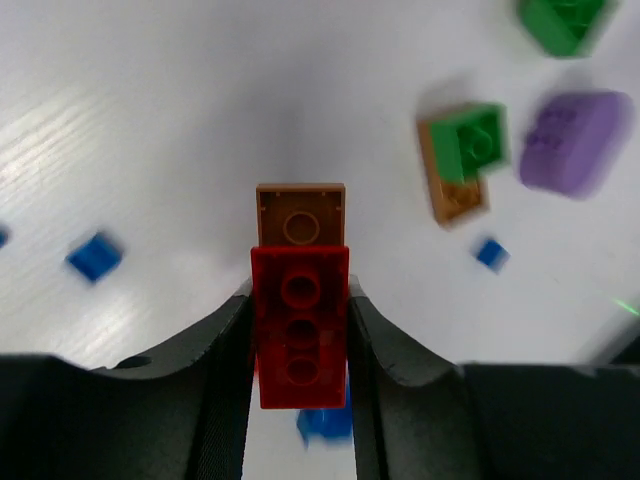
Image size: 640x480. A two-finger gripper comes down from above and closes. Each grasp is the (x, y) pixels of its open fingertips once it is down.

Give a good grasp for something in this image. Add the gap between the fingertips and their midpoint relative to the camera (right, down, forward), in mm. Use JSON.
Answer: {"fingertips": [[436, 94], [462, 229]], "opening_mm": 79, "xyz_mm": [72, -41, 213]}

